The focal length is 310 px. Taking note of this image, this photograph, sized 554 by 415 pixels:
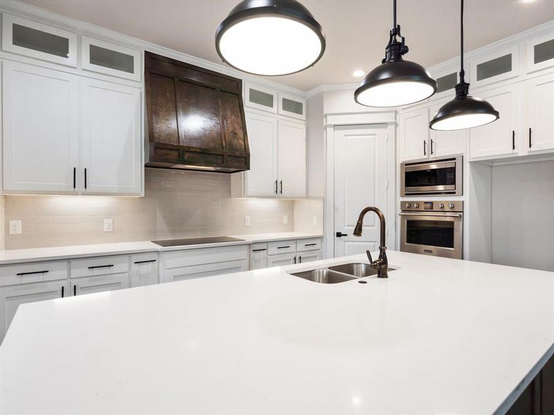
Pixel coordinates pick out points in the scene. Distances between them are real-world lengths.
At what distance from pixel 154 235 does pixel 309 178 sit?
201cm

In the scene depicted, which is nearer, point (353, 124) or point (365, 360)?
point (365, 360)

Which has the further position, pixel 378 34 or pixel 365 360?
pixel 378 34

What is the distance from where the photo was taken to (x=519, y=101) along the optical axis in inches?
106

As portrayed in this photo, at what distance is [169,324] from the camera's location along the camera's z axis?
100cm

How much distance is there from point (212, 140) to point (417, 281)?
225 cm

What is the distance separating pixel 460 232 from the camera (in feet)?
10.00

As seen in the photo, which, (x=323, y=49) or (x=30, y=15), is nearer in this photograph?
(x=323, y=49)

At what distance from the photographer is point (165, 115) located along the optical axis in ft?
9.29

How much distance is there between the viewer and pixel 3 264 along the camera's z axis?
209cm

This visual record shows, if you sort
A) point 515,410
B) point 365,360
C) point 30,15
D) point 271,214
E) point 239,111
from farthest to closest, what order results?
point 271,214, point 239,111, point 30,15, point 515,410, point 365,360

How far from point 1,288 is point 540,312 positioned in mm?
2978

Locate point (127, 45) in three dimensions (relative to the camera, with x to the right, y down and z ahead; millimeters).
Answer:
(-1345, -1457, 2805)

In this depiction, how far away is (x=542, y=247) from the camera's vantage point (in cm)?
292

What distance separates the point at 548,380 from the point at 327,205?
282cm

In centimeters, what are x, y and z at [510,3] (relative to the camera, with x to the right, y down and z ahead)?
(171, -150, 229)

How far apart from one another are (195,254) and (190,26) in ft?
6.52

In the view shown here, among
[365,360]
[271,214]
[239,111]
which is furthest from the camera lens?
[271,214]

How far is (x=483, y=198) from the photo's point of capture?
3.17 metres

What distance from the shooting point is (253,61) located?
3.82ft

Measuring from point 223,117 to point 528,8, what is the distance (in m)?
2.65

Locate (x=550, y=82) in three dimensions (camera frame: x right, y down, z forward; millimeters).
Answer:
(2207, -1010, 2514)

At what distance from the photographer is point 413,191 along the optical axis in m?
3.46
